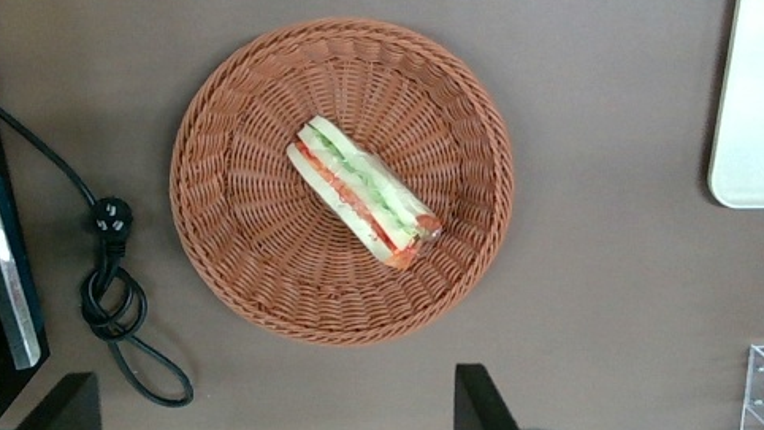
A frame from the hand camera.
Depth of the sandwich from the viewer?
=> about 48.5 centimeters
Let me know whether the basket exceeds 15 centimeters in width. Write 1 for yes and 0 for no.
=> 1
